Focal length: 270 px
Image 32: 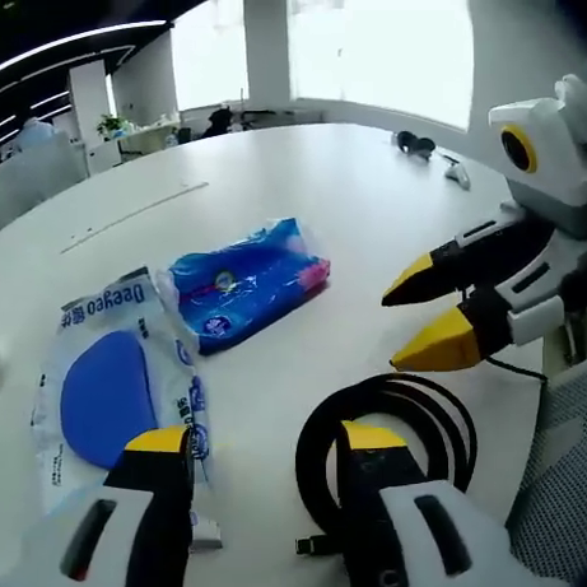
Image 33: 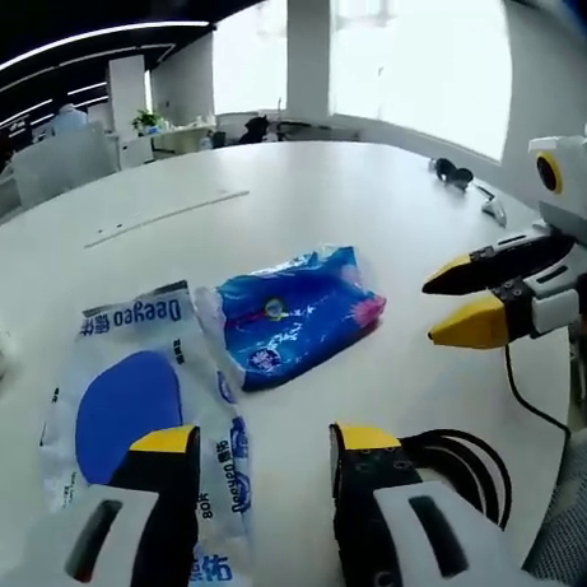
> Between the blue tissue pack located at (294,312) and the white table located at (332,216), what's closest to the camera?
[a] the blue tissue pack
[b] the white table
a
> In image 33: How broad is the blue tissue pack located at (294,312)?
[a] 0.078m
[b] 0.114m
a
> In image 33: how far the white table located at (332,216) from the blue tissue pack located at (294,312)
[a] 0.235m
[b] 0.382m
a
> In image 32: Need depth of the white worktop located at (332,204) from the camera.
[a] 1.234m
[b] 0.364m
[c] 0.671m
b
